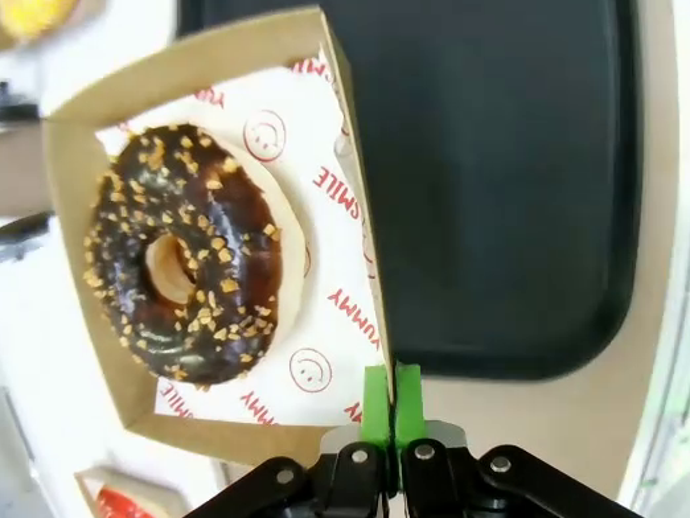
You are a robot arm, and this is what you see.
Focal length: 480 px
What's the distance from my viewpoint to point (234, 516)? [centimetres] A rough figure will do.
8 centimeters
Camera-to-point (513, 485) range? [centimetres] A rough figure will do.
9 centimeters
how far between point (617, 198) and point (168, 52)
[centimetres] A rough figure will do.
23 centimeters
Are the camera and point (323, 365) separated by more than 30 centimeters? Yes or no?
no
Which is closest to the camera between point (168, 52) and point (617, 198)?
point (168, 52)
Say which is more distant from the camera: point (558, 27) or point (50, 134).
point (558, 27)
